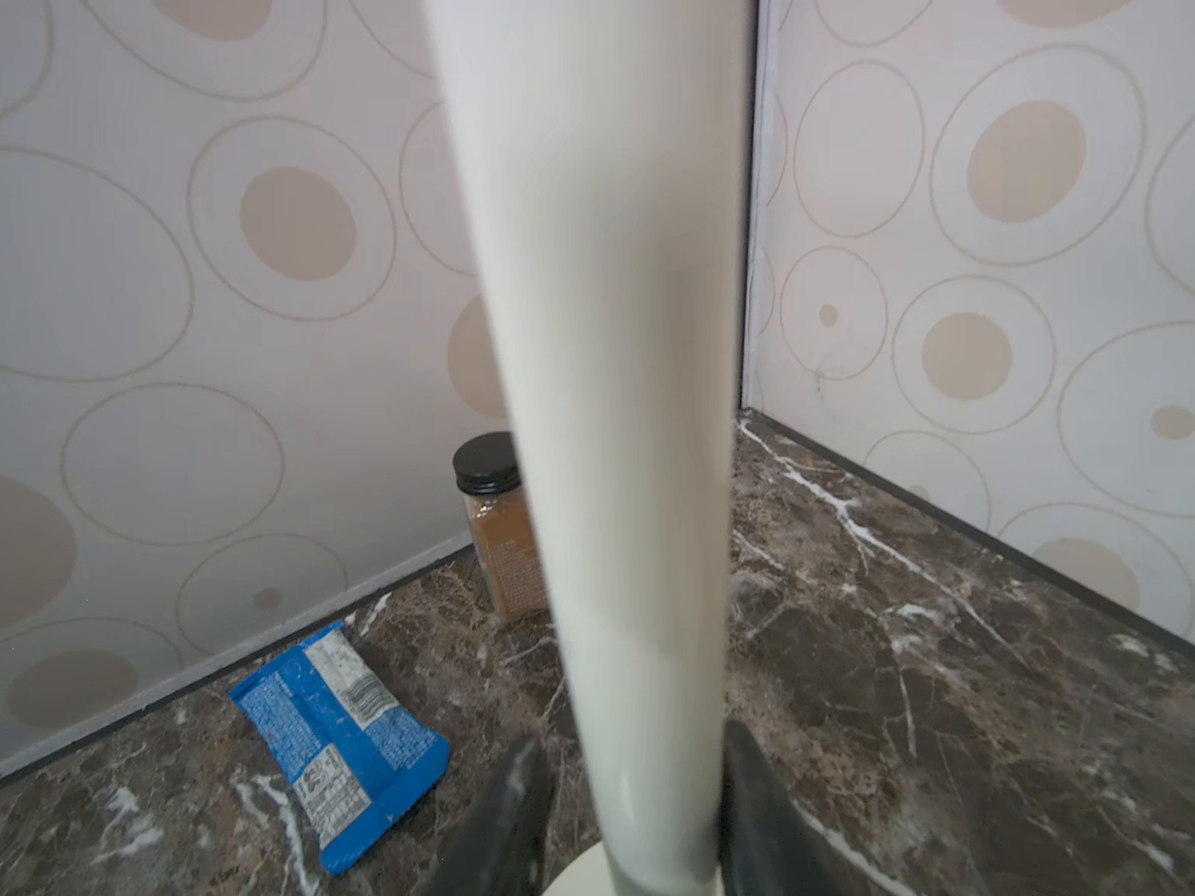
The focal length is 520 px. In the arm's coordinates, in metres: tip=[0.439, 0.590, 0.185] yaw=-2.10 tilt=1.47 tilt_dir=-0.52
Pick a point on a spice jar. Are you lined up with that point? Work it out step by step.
Spice jar: at (486, 464)
Going straight down, the gripper lands: below the picture
Error right in the picture: about -0.084 m
Error up in the picture: about 0.181 m
Picture right, in the arm's axes = (cos(yaw), sin(yaw)) = (cos(-2.10), sin(-2.10)) = (-0.505, -0.863)
Picture up, in the arm's axes = (-sin(yaw), cos(yaw)) = (0.863, -0.505)
Move = error right * picture right + error up * picture up = -0.084 * (-0.505, -0.863) + 0.181 * (0.863, -0.505) = (0.199, -0.019) m
Goal = tip + move = (0.439, 0.590) + (0.199, -0.019) = (0.638, 0.571) m
Distance to move = sqrt(0.199^2 + (-0.019)^2) = 0.200 m
Lined up (within 0.02 m)? 0.200 >= 0.02, so no
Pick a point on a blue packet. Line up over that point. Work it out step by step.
Blue packet: at (362, 759)
Going straight down, the gripper lands: below the picture
Error right in the picture: about -0.144 m
Error up in the picture: about 0.086 m
Picture right, in the arm's axes = (cos(yaw), sin(yaw)) = (cos(-2.10), sin(-2.10)) = (-0.505, -0.863)
Picture up, in the arm's axes = (-sin(yaw), cos(yaw)) = (0.863, -0.505)
Move = error right * picture right + error up * picture up = -0.144 * (-0.505, -0.863) + 0.086 * (0.863, -0.505) = (0.147, 0.081) m
Goal = tip + move = (0.439, 0.590) + (0.147, 0.081) = (0.586, 0.671) m
Distance to move = sqrt(0.147^2 + 0.081^2) = 0.168 m
Already lined up (within 0.02 m)? 0.168 >= 0.02, so no
